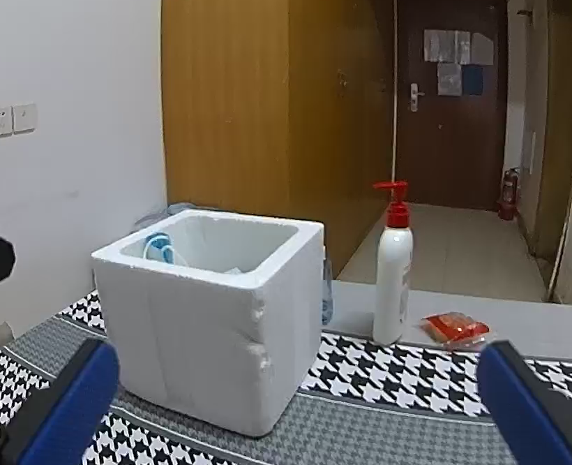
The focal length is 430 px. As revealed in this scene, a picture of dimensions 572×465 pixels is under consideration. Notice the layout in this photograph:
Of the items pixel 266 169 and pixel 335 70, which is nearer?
pixel 266 169

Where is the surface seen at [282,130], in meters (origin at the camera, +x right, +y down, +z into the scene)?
(-0.015, -0.379, 1.572)

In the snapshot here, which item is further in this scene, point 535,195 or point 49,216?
point 535,195

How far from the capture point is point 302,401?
1.381 ft

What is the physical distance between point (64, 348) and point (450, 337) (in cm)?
49.7

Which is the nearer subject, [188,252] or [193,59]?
[188,252]

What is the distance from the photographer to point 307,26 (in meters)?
1.596

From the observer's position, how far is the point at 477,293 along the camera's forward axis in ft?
7.244

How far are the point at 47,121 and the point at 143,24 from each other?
0.615 meters

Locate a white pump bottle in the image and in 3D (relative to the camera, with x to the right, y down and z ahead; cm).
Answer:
(393, 278), at (12.4, 5.4, 48.5)

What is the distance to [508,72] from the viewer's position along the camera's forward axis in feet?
10.657

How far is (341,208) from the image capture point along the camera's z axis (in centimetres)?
238.5

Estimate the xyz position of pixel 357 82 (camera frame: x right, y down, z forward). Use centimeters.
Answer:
(42.8, -90.2, 243.6)

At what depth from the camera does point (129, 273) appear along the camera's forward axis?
1.171 ft

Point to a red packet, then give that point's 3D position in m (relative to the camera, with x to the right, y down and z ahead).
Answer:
(455, 330), at (0.211, 0.123, 0.494)

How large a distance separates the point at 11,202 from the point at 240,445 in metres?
1.141

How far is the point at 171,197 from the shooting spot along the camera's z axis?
1872mm

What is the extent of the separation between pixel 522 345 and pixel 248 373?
1.191 feet

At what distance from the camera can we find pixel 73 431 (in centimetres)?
8.2
